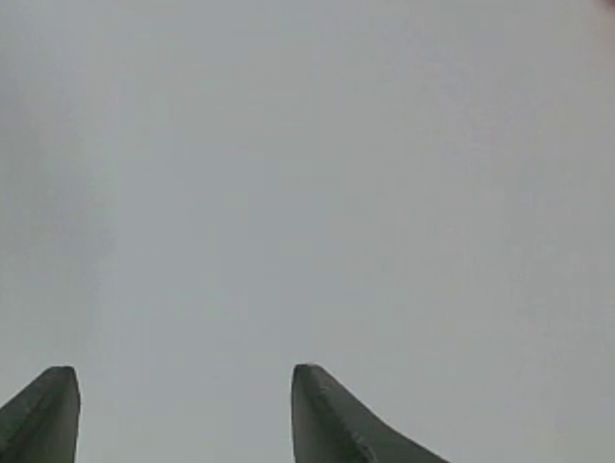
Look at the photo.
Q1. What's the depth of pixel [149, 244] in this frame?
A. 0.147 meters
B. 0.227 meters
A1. B.

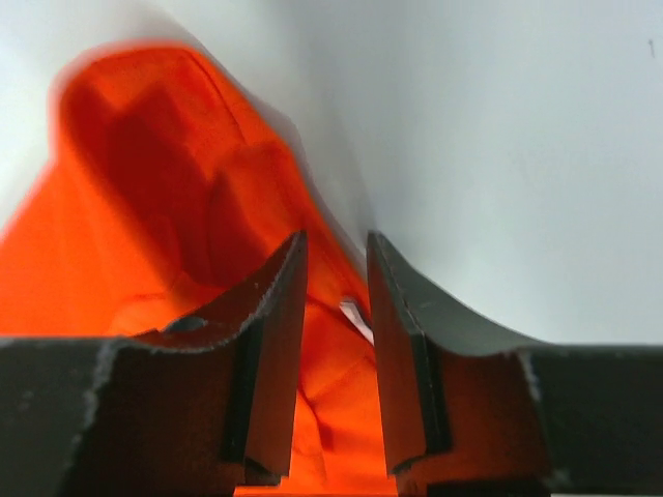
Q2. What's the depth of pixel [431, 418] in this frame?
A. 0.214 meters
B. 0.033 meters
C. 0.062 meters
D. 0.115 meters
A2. C.

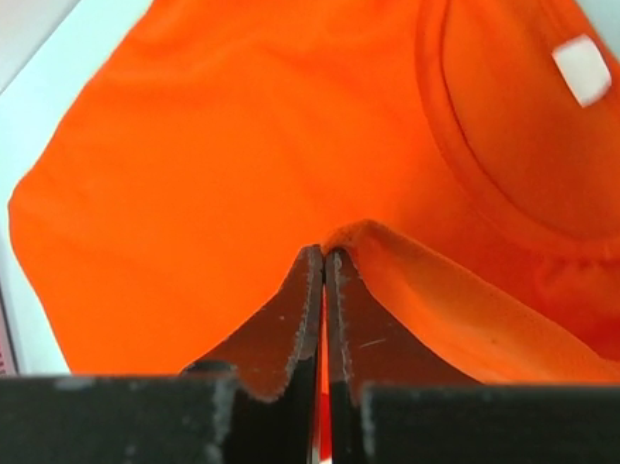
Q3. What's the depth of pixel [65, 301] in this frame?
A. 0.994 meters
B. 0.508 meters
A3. B.

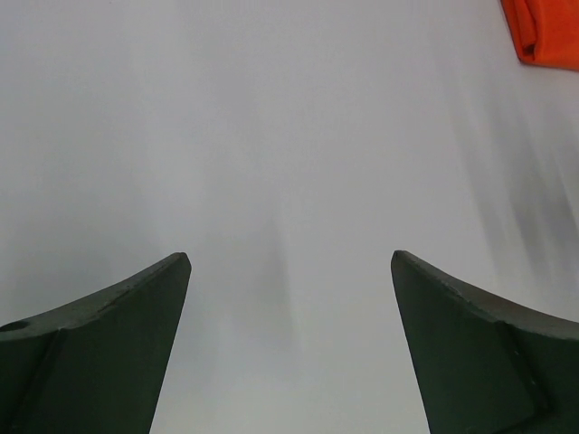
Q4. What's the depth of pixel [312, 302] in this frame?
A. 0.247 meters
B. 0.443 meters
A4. A.

